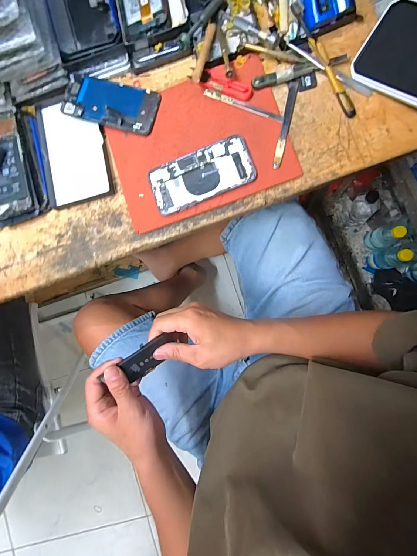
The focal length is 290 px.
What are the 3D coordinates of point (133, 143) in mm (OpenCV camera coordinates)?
(-114, -206, 444)

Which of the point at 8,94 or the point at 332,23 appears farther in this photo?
the point at 8,94

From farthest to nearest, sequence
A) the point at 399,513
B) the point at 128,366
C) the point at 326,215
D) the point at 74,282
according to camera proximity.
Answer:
the point at 74,282 > the point at 326,215 > the point at 128,366 > the point at 399,513

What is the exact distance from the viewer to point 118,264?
39.93 inches

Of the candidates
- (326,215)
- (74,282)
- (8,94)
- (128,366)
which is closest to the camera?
(128,366)

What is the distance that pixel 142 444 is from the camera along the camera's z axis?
0.345m

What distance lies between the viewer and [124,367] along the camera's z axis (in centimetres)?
36.5

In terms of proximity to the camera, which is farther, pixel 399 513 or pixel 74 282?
pixel 74 282

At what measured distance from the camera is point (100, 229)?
0.448 m

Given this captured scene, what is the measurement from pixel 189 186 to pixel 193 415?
0.392 metres

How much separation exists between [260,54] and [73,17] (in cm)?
28.1

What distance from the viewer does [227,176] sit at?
41.6 centimetres

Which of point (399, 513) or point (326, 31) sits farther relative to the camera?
point (326, 31)

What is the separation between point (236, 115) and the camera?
421 mm

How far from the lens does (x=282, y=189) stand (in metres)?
0.411

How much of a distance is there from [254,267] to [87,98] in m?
0.379

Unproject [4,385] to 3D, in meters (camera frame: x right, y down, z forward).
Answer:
(-0.446, 0.235, 0.639)

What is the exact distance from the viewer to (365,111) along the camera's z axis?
0.401 meters

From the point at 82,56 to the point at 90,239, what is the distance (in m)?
0.273

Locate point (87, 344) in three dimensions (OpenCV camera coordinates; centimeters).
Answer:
(-24.2, 13.4, 58.5)

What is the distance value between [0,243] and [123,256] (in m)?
0.209

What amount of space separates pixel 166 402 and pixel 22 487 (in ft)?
3.141

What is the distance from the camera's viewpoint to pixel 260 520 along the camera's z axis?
0.857ft
